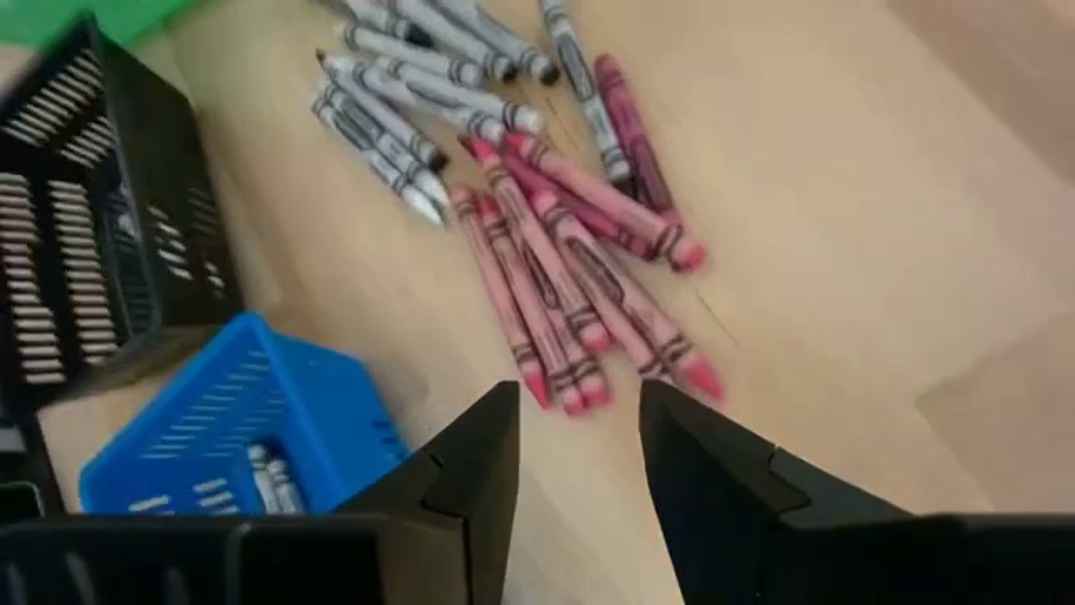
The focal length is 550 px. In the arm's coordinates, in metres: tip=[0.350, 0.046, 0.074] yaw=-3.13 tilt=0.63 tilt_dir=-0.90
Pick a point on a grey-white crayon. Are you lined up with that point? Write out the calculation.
Grey-white crayon: at (521, 116)
Where the gripper would land if lowered straight down: (663, 389)
Gap right in the picture ≈ -0.048 m
Gap up in the picture ≈ 0.101 m
Picture right, in the arm's axes = (cos(yaw), sin(yaw)) = (cos(-3.13), sin(-3.13)) = (-1.000, -0.012)
Picture up, in the arm's axes = (-sin(yaw), cos(yaw)) = (0.012, -1.000)
Move = gap right * picture right + gap up * picture up = -0.048 * (-1.000, -0.012) + 0.101 * (0.012, -1.000) = (0.049, -0.100) m
Target = tip + move = (0.350, 0.046) + (0.049, -0.100) = (0.399, -0.054) m
Length of the move = sqrt(0.049^2 + (-0.100)^2) = 0.111 m
Lined up (within 0.02 m)? 0.111 >= 0.02, so no
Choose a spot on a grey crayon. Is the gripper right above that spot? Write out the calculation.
Grey crayon: at (561, 32)
Where the gripper would land if lowered straight down: (663, 389)
Gap right in the picture ≈ -0.031 m
Gap up in the picture ≈ 0.130 m
Picture right, in the arm's axes = (cos(yaw), sin(yaw)) = (cos(-3.13), sin(-3.13)) = (-1.000, -0.012)
Picture up, in the arm's axes = (-sin(yaw), cos(yaw)) = (0.012, -1.000)
Move = gap right * picture right + gap up * picture up = -0.031 * (-1.000, -0.012) + 0.130 * (0.012, -1.000) = (0.033, -0.130) m
Target = tip + move = (0.350, 0.046) + (0.033, -0.130) = (0.383, -0.084) m
Length of the move = sqrt(0.033^2 + (-0.130)^2) = 0.134 m
Lined up (within 0.02 m)? 0.134 >= 0.02, so no
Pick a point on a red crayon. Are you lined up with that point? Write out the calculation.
Red crayon: at (677, 246)
Where the gripper would land if lowered straight down: (663, 389)
Gap right in the picture ≈ 0.009 m
Gap up in the picture ≈ 0.045 m
Picture right, in the arm's axes = (cos(yaw), sin(yaw)) = (cos(-3.13), sin(-3.13)) = (-1.000, -0.012)
Picture up, in the arm's axes = (-sin(yaw), cos(yaw)) = (0.012, -1.000)
Move = gap right * picture right + gap up * picture up = 0.009 * (-1.000, -0.012) + 0.045 * (0.012, -1.000) = (-0.008, -0.045) m
Target = tip + move = (0.350, 0.046) + (-0.008, -0.045) = (0.342, 0.001) m
Length of the move = sqrt((-0.008)^2 + (-0.045)^2) = 0.046 m
Lined up (within 0.02 m)? 0.046 >= 0.02, so no
